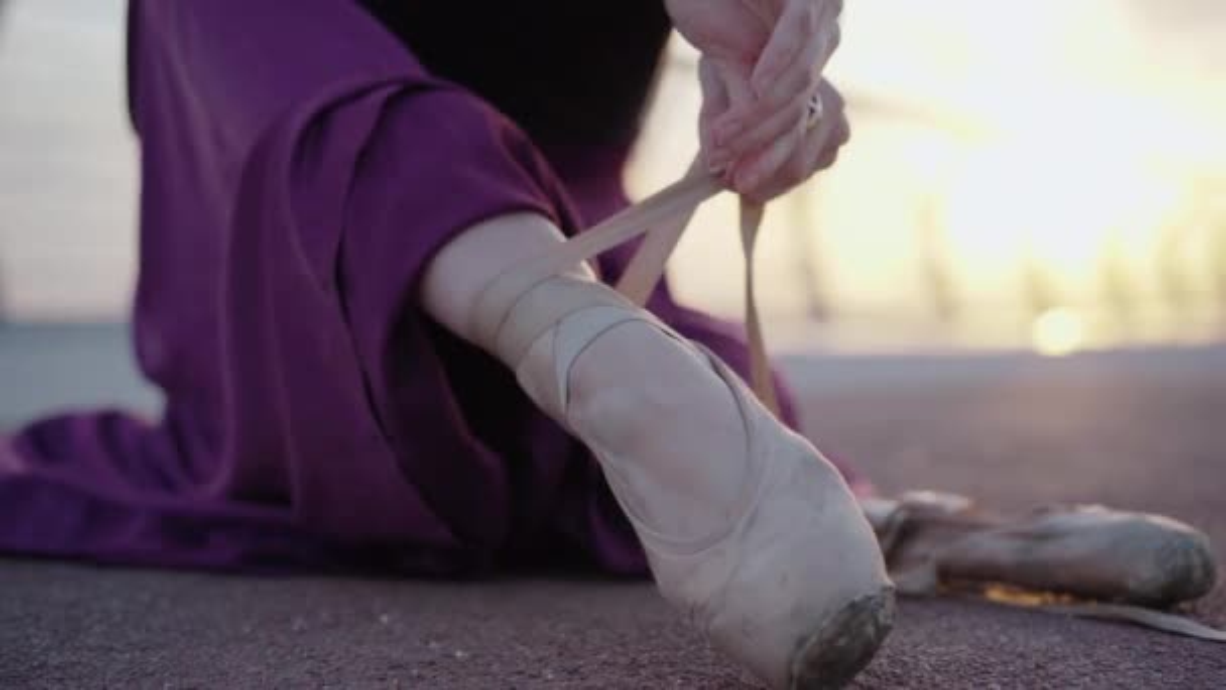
real distance the spot at pixel <75, 444> to the pointe shoe at <1045, 549> - 0.79 m.
real distance the spot at pixel <152, 231> to the spot at pixel <759, 467> - 0.70 m.
distance from camera to the spot at pixel <759, 467> - 1.00 m.
the spot at pixel <75, 444> depth from viewpoint - 1.61 m.
sensor-to-pointe shoe at <1045, 549> distance - 1.24 m.
depth to the spot at pixel <658, 388> - 1.02 m.
the spot at pixel <152, 231> camera range - 1.54 m.
